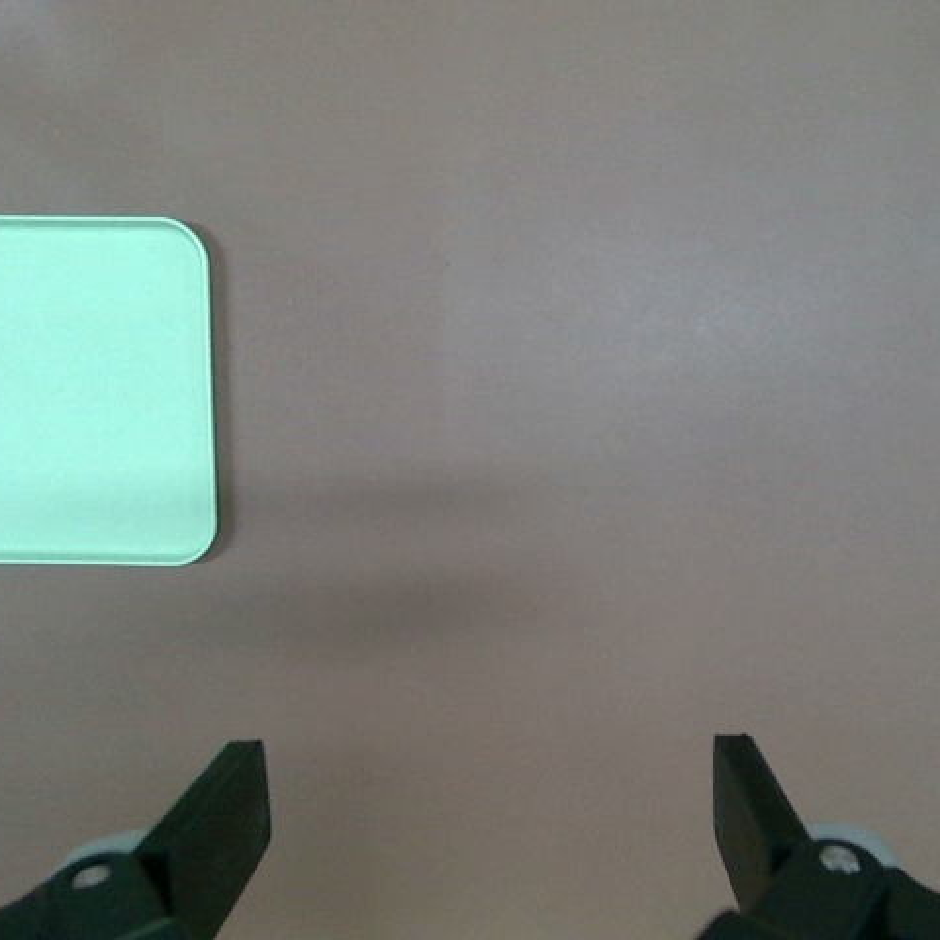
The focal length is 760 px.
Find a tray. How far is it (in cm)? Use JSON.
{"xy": [63, 390], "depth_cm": 58.5}
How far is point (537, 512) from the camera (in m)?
0.594
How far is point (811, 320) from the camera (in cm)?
57.4
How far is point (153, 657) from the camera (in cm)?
61.2
